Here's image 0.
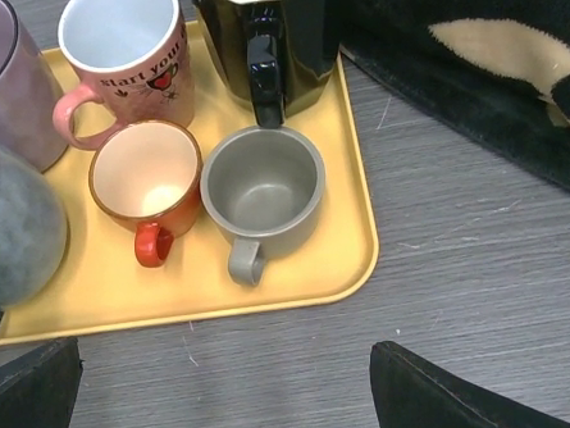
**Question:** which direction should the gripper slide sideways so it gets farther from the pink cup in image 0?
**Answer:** right

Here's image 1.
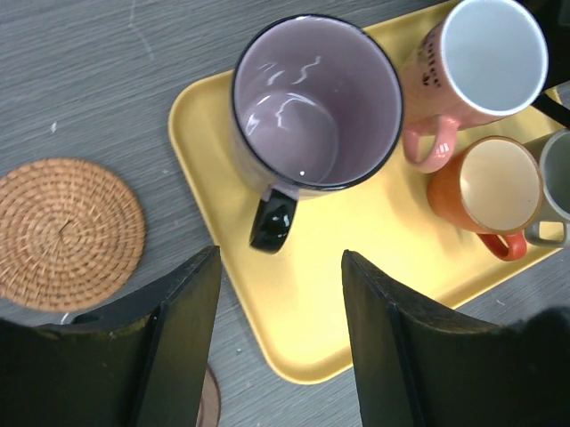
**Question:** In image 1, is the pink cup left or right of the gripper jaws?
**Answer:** right

